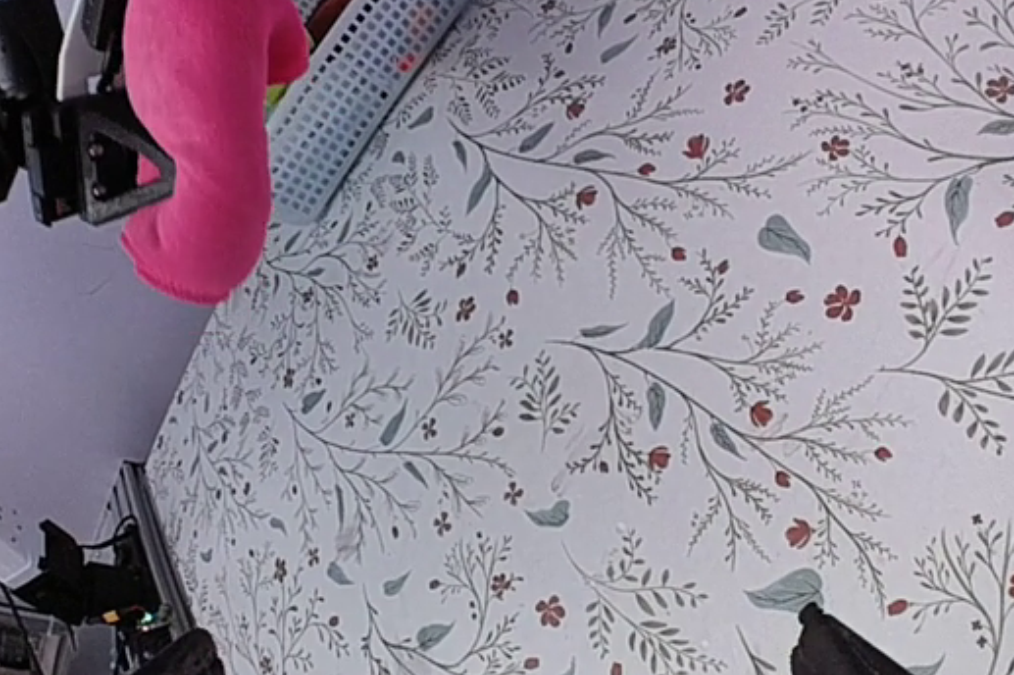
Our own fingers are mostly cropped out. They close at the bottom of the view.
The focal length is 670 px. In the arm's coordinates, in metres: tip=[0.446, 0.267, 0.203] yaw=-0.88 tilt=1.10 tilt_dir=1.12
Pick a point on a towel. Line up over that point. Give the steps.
Towel: at (212, 32)
Spot straight below the gripper: (823, 633)
Gap right in the picture ≈ -0.104 m
Gap up in the picture ≈ 0.209 m
Picture right, in the arm's axes = (cos(yaw), sin(yaw)) = (cos(-0.88), sin(-0.88)) = (0.637, -0.771)
Picture up, in the arm's axes = (-sin(yaw), cos(yaw)) = (0.771, 0.637)
Move = gap right × picture right + gap up × picture up = -0.104 × (0.637, -0.771) + 0.209 × (0.771, 0.637) = (0.095, 0.213) m
New position = tip + move = (0.446, 0.267) + (0.095, 0.213) = (0.541, 0.480) m
Distance to move = √(0.095² + 0.213²) = 0.233 m
Lined up already (within 0.02 m)? 0.233 ≥ 0.02, so no
